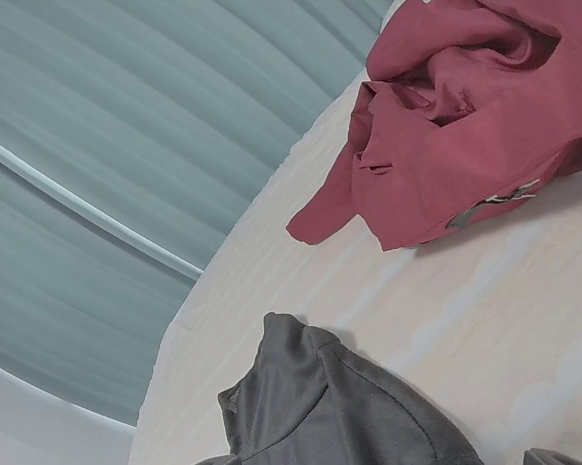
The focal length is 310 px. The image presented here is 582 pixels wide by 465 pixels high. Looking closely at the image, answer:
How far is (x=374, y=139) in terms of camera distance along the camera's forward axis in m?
0.246

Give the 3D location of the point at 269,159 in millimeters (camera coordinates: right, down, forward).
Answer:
(-105, -340, 1487)

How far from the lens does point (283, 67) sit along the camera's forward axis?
52.89 inches

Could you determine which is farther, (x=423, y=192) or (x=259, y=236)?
(x=259, y=236)

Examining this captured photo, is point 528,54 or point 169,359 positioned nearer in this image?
point 528,54

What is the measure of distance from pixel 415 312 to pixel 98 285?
1.915 meters

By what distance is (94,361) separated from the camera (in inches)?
73.60

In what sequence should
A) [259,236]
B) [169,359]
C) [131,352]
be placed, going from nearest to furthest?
[259,236]
[169,359]
[131,352]

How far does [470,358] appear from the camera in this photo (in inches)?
5.15

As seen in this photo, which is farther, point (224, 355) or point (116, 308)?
point (116, 308)

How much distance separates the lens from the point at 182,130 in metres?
1.417

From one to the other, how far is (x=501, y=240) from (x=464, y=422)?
10.9 centimetres

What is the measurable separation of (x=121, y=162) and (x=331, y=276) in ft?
4.786

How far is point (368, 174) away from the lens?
248 millimetres

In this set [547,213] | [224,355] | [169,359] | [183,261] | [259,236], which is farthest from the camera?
[183,261]

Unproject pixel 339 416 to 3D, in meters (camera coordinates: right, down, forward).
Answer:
(0.024, 0.107, 0.159)

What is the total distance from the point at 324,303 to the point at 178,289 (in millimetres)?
1592

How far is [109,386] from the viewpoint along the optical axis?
197.8 centimetres

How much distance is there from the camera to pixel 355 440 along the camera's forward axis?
143mm

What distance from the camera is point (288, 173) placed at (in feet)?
2.946

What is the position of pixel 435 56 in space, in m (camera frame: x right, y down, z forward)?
(0.103, -0.144, 0.217)

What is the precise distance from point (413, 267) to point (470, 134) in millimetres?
113

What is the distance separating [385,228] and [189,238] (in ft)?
5.015
